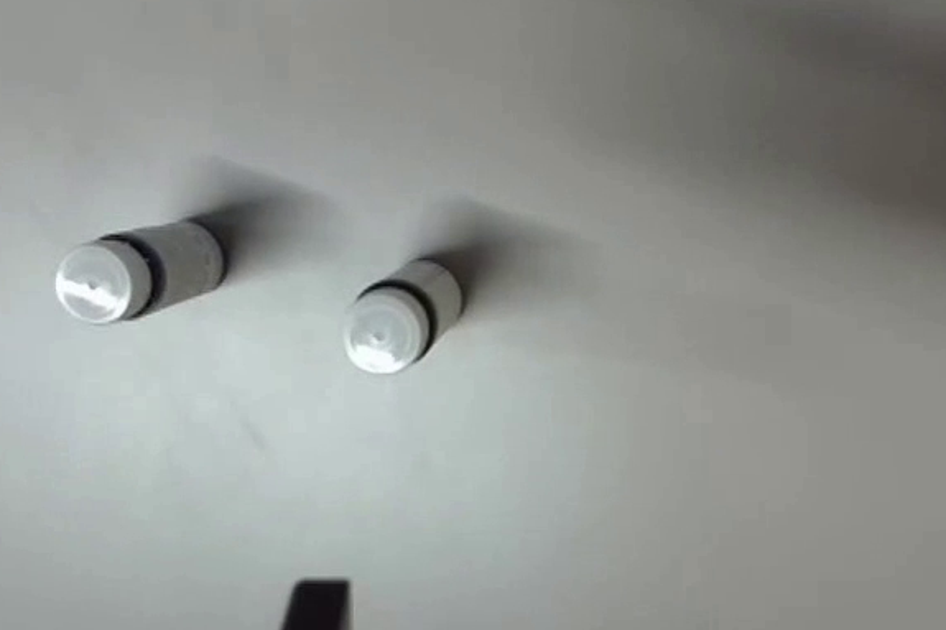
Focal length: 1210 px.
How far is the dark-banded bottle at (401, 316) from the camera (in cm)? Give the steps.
True size ≈ 2.4 cm
Endpoints: (377, 281), (426, 354)
Apparent size = √((426 - 377)² + (354 - 281)²) = 88 px
Depth = focal length · true size / apparent size = 1210 · 2.4 / 88 = 33.0 cm
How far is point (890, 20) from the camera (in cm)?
34.5
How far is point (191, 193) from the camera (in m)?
0.385
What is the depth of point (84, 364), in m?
0.406
